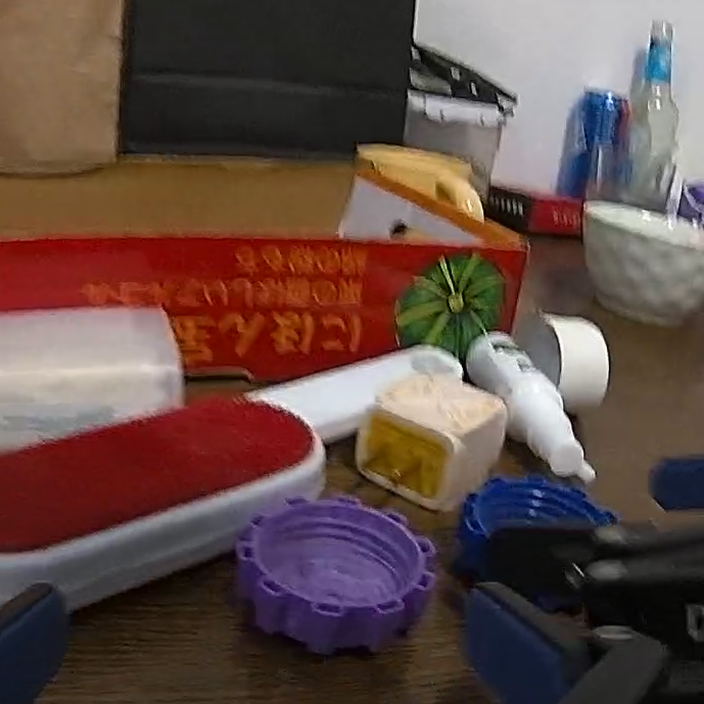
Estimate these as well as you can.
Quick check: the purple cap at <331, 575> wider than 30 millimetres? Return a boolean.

true

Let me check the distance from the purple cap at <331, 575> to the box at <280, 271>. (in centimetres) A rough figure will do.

16 centimetres

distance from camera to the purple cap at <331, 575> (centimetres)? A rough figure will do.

21 centimetres

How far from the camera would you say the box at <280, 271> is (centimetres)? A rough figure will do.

33 centimetres

